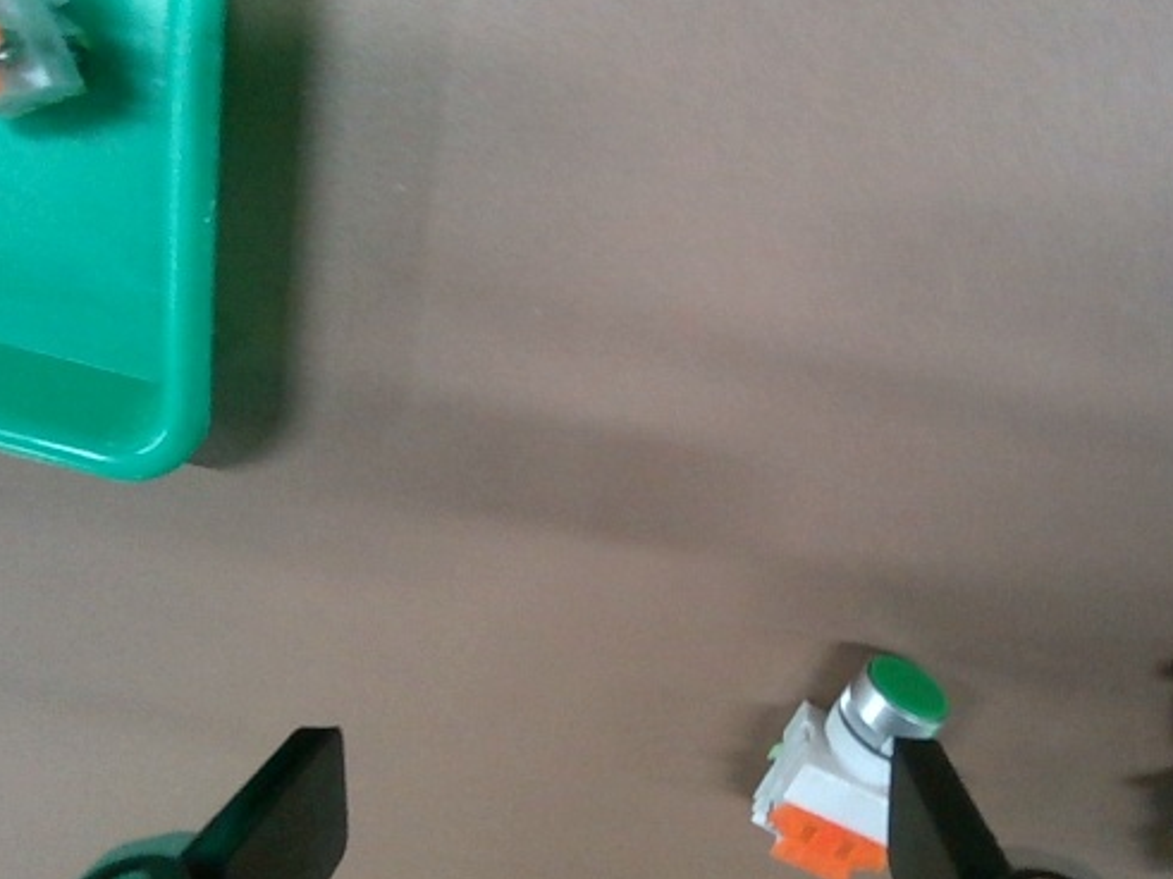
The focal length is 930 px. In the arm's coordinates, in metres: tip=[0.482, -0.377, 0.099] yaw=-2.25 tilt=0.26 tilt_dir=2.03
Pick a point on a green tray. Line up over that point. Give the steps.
Green tray: at (60, 220)
Going straight down, the gripper lands at: (680, 541)
Gap right in the picture ≈ -0.167 m
Gap up in the picture ≈ 0.091 m
Picture right, in the arm's axes = (cos(yaw), sin(yaw)) = (cos(-2.25), sin(-2.25)) = (-0.628, -0.778)
Picture up, in the arm's axes = (-sin(yaw), cos(yaw)) = (0.778, -0.628)
Move = gap right · picture right + gap up · picture up = -0.167 · (-0.628, -0.778) + 0.091 · (0.778, -0.628) = (0.176, 0.073) m
Goal = tip + move = (0.482, -0.377) + (0.176, 0.073) = (0.658, -0.304) m
Distance to move = √(0.176² + 0.073²) = 0.191 m
Lined up already (within 0.02 m)? 0.191 ≥ 0.02, so no
